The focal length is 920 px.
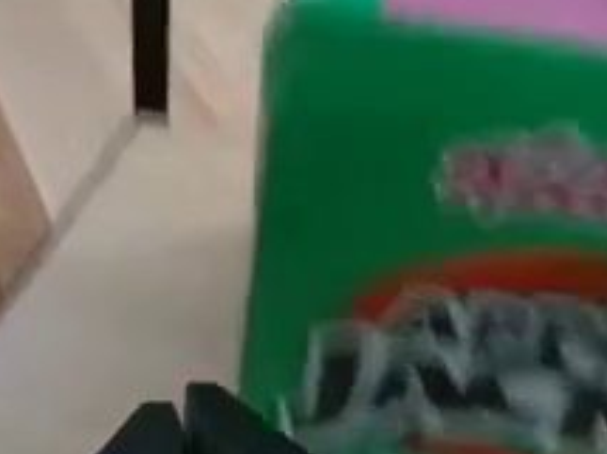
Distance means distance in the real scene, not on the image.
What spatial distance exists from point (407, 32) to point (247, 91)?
275 mm

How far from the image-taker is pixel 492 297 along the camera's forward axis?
0.355 feet

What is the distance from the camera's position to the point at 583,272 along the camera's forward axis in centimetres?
10.3

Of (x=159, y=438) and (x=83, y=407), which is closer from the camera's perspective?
(x=159, y=438)

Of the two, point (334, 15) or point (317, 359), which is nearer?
point (334, 15)

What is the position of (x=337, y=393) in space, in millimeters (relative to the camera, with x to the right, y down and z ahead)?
(4, 22, 126)

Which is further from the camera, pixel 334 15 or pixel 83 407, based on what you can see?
pixel 83 407

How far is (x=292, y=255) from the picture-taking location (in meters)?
0.108

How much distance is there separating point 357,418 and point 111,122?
22.9 centimetres

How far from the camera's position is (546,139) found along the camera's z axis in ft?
0.300

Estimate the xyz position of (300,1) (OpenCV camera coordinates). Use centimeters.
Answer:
(-0.1, -2.1, 8.8)

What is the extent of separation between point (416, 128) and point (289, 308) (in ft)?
0.106

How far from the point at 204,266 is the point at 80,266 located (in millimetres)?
31

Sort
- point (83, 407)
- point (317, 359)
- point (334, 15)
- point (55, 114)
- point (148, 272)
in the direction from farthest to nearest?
point (55, 114)
point (148, 272)
point (83, 407)
point (317, 359)
point (334, 15)

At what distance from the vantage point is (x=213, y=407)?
98 millimetres

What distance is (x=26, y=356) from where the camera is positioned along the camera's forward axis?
0.201m

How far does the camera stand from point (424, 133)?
0.093m

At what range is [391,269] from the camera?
108 mm

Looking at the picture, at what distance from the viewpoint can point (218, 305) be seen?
220 mm

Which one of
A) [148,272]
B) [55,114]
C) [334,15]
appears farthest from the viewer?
[55,114]

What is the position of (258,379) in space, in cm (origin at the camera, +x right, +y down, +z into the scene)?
(-0.7, 2.1, 12.7)

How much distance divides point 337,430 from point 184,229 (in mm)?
114
